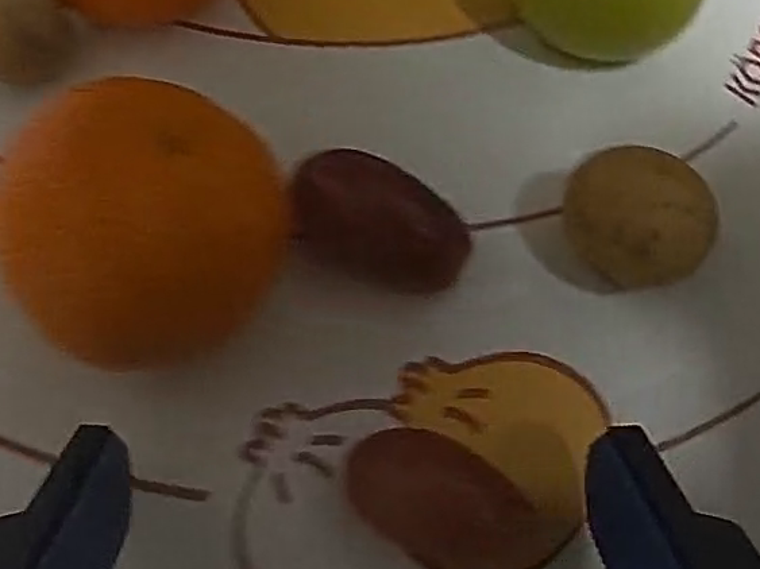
With columns numbered from the left edge, is the column shift that would bring the larger orange mandarin at (138,224) to the centre negative or positive?
1) negative
2) positive
-> 2
Is the larger orange mandarin at (138,224) neither right of the centre nor in the exact middle of the photo?
1) no
2) yes
-> 2
